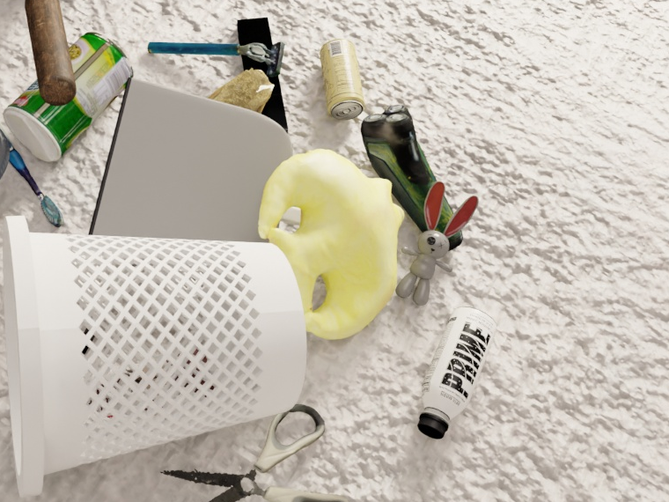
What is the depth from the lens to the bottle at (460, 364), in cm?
69.4
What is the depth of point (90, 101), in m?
0.748
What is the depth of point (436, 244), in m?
0.725
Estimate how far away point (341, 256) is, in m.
0.675
